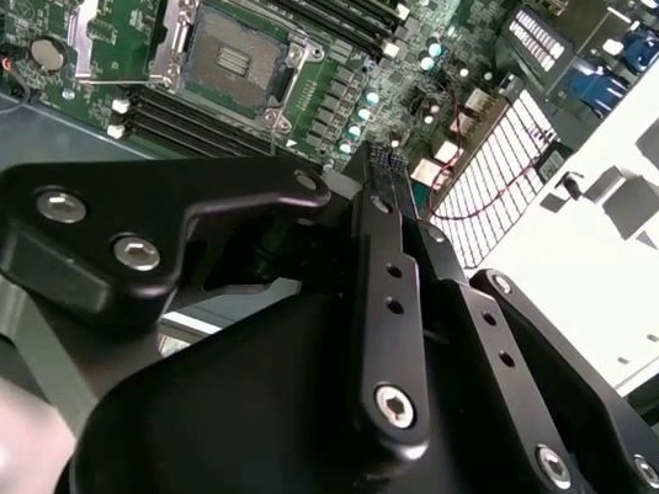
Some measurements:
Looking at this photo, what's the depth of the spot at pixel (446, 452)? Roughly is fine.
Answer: 77mm.
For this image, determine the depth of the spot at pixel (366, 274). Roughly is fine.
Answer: 94mm.
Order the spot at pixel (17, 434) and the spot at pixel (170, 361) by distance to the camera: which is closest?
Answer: The spot at pixel (170, 361).
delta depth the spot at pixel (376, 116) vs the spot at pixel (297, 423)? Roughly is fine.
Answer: 273mm.
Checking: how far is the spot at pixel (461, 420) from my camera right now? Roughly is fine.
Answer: 84mm.
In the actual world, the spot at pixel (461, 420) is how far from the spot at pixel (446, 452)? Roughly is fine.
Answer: 9mm.
